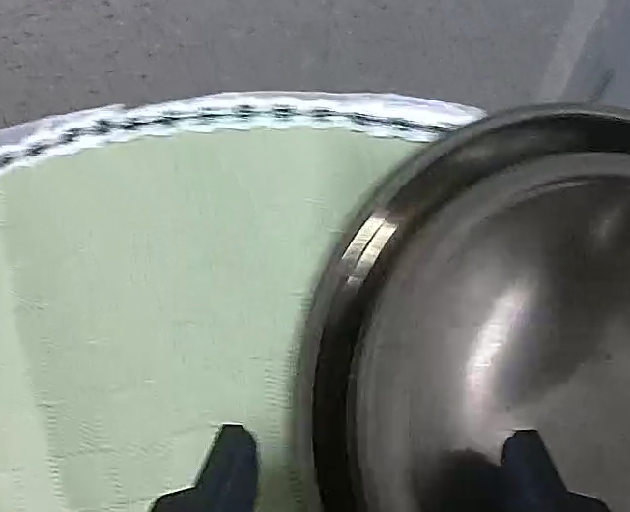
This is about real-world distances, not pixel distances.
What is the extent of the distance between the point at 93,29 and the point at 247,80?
0.28 meters

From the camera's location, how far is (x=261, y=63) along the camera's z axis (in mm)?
931

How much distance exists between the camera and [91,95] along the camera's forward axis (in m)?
0.87

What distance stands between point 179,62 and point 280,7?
6.73 inches

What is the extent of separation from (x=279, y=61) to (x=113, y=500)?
2.909 feet

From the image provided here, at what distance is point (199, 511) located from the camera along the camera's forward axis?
0.09 metres

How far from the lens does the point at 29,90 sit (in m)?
0.80

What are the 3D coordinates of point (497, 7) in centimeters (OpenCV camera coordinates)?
(30.5, -43.5, 96.1)

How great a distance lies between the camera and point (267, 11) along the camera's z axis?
83.9 cm

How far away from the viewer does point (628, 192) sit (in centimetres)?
14.1

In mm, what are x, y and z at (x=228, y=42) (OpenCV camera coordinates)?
(-133, -318, 871)

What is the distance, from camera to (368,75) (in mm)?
1038

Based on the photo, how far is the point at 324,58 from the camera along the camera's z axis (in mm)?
966

